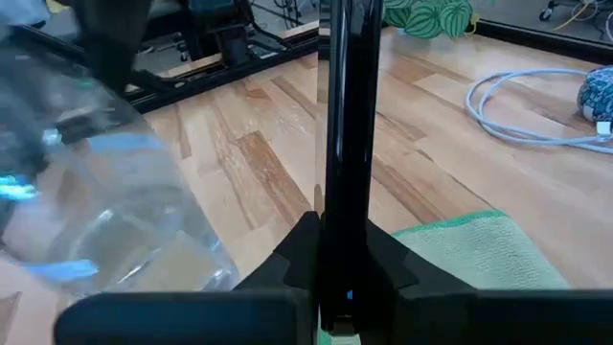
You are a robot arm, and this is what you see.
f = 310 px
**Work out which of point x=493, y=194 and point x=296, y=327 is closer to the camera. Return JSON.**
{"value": "point x=296, y=327"}

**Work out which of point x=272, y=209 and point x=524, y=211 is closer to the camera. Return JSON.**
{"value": "point x=524, y=211"}

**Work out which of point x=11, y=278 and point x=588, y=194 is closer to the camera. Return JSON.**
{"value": "point x=588, y=194"}

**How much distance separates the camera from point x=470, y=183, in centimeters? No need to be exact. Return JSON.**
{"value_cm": 28}

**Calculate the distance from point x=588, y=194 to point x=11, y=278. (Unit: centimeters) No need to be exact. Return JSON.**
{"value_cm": 53}

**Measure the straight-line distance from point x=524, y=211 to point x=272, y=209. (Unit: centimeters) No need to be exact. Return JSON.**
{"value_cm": 22}

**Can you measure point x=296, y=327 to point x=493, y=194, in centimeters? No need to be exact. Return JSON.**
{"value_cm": 28}

